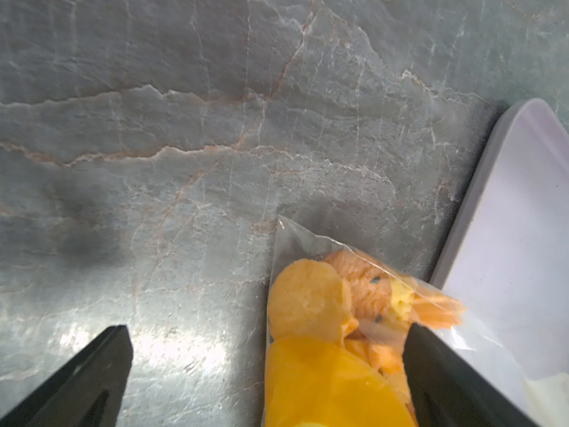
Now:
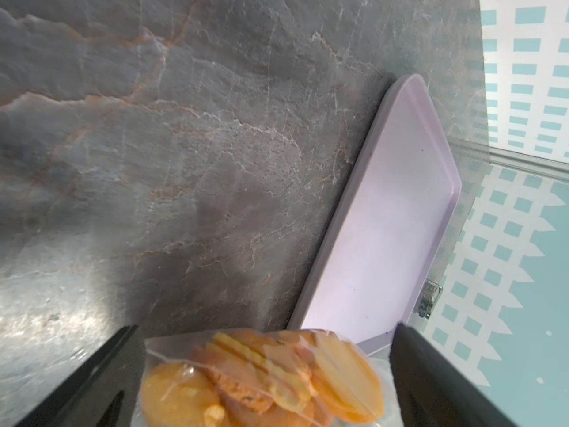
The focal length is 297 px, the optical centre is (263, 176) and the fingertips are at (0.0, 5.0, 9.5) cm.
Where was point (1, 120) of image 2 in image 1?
[148, 167]
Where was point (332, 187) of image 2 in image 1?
[435, 227]
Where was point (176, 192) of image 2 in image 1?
[272, 227]
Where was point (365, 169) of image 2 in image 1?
[475, 208]
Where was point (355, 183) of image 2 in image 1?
[464, 224]
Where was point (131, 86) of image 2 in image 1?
[237, 136]
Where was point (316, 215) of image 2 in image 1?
[417, 257]
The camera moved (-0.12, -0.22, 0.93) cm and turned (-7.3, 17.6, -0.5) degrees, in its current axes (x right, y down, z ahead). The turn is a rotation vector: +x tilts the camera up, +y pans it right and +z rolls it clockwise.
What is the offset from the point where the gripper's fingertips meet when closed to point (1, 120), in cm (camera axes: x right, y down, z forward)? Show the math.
In image 1: (148, 167)
Lens distortion: small
Corrected for the turn = (148, 167) rotated by (7.3, -17.6, 0.5) degrees = (22, 121)
Shift in x = 22 - 1 = 21 px
Pixels from centre = 22 - 263 = -241 px
Depth = (focal length * move right - pixels from centre * move ahead) / shift = (297 * (-0.12) - (-241) * 0.93) / 21 = (-35.64 - (-224.13)) / 21 = 188.49 / 21 = 9.0 cm
Right of the camera = (x - centre x) * depth / focal length = (1 - 263) * 9.0 / 297 = -7.9 cm
Down from the camera = (y - centre y) * depth / focal length = (120 - 176) * 9.0 / 297 = -1.7 cm
Offset = (right, down, depth) - fingertips = (-7.9, -1.7, 9.0) - (0.0, 5.0, 9.5) = (-7.9, -6.7, -0.5) cm
Between the fingers? no
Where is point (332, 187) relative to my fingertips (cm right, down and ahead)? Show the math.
In image 1: (435, 227)
Lens distortion: small
Corrected for the turn = (435, 227) rotated by (7.3, -17.6, 0.5) degrees = (327, 186)
Shift in x = 327 - 332 = -5 px, too small to triangulate
Estimated depth ~ 22.6 cm
Right of the camera = (x - centre x) * depth / focal length = (332 - 263) * 22.6 / 297 = 5.3 cm
Down from the camera = (y - centre y) * depth / focal length = (187 - 176) * 22.6 / 297 = 0.8 cm
Offset = (right, down, depth) - fingertips = (5.3, 0.8, 22.6) - (0.0, 5.0, 9.5) = (5.3, -4.2, 13.1) cm
Between the fingers? no
